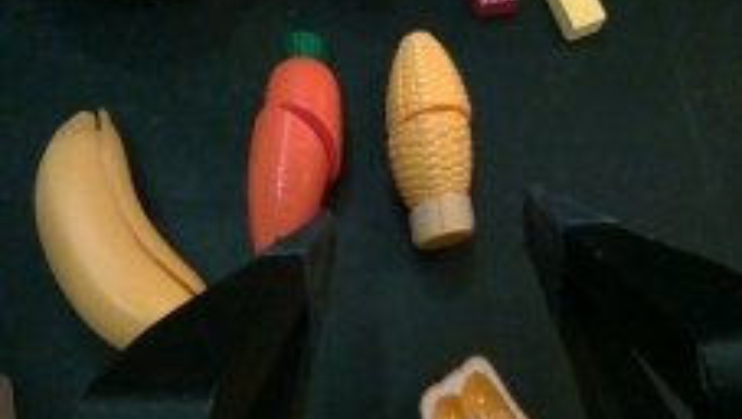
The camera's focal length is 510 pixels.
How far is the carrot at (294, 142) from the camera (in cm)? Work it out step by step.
Real size ~ 3.7 cm
Opposite edges: (253, 142), (341, 142)
Apparent size = 341 - 253 = 88 px
Distance from the camera = focal length * real size / apparent size = 510 * 3.7 / 88 = 21.4 cm
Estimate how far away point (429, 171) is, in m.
0.225
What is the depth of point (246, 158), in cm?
23.8
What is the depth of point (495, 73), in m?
0.286
